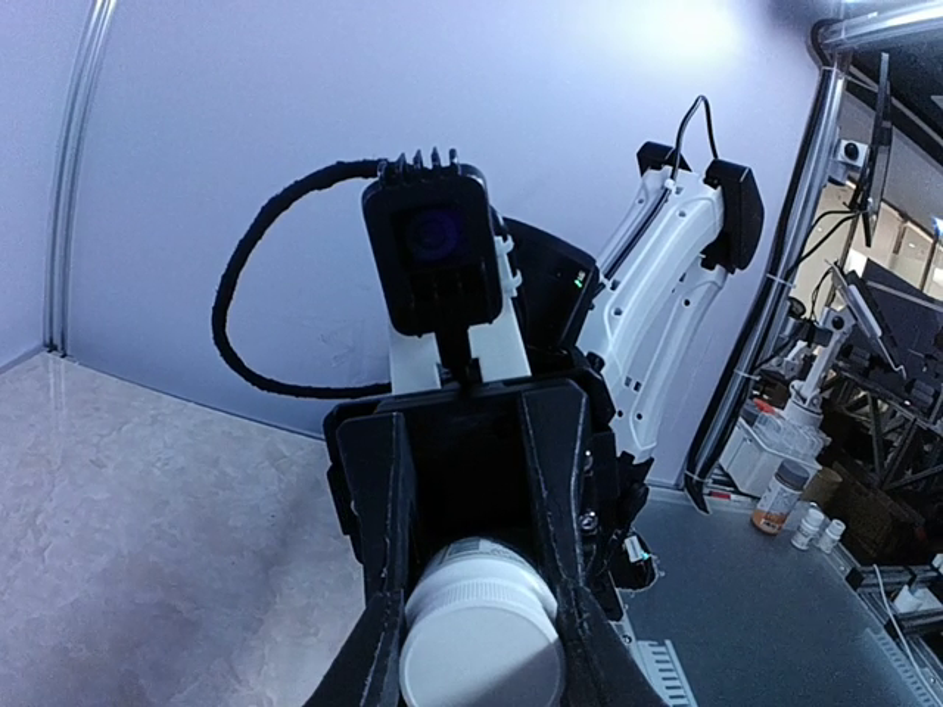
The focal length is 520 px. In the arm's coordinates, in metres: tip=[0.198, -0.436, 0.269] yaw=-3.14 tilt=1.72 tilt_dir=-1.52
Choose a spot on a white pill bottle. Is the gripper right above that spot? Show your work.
White pill bottle: at (479, 641)
Going straight down, the gripper lands at: (479, 611)
Gap right in the picture ≈ -0.004 m
Gap up in the picture ≈ -0.020 m
Picture right, in the arm's axes = (cos(yaw), sin(yaw)) = (cos(-3.14), sin(-3.14)) = (-1.000, -0.002)
Picture up, in the arm's axes = (-sin(yaw), cos(yaw)) = (0.002, -1.000)
Move = gap right × picture right + gap up × picture up = -0.004 × (-1.000, -0.002) + (-0.020) × (0.002, -1.000) = (0.004, 0.020) m
Goal = tip + move = (0.198, -0.436) + (0.004, 0.020) = (0.202, -0.416) m
Length of the move = √(0.004² + 0.020²) = 0.02040 m
Lined up (within 0.02 m)? 0.02040 ≥ 0.02, so no
